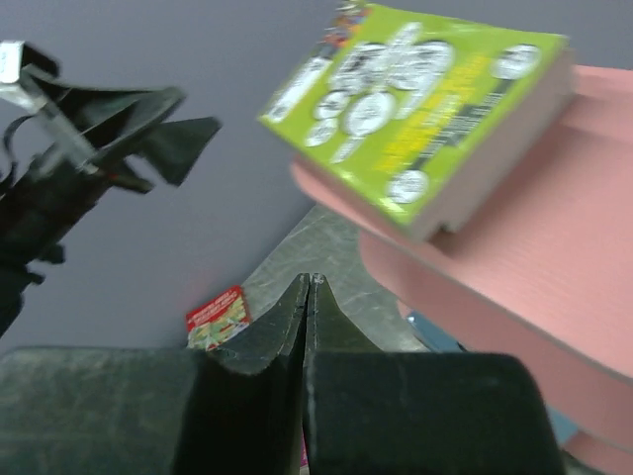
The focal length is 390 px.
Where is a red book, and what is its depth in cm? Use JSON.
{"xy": [218, 317], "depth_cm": 78.6}
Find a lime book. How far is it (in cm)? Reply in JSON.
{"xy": [425, 100], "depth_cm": 24.5}
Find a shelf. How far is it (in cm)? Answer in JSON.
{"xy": [554, 257], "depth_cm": 20.9}
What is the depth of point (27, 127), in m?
0.515
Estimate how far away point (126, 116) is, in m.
0.303
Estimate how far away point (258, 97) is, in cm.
71.3
